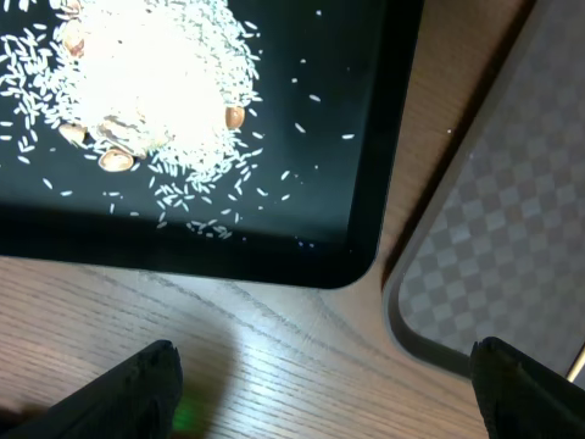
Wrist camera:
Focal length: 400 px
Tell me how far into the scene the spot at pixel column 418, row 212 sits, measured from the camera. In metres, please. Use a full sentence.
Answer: Seen from the camera, the spot at pixel column 418, row 212 lies at a depth of 0.249 m.
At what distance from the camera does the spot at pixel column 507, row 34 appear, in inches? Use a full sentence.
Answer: The distance from the camera to the spot at pixel column 507, row 34 is 8.9 in.
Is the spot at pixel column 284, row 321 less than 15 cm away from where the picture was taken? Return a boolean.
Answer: false
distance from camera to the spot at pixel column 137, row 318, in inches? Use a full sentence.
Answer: From the viewpoint of this photo, the spot at pixel column 137, row 318 is 10.4 in away.
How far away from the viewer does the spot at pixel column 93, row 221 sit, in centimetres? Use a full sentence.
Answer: From the lens, the spot at pixel column 93, row 221 is about 24.4 cm away.
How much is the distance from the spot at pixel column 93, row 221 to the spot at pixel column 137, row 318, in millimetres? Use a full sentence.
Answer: The 3D distance between the spot at pixel column 93, row 221 and the spot at pixel column 137, row 318 comes to 68 mm.
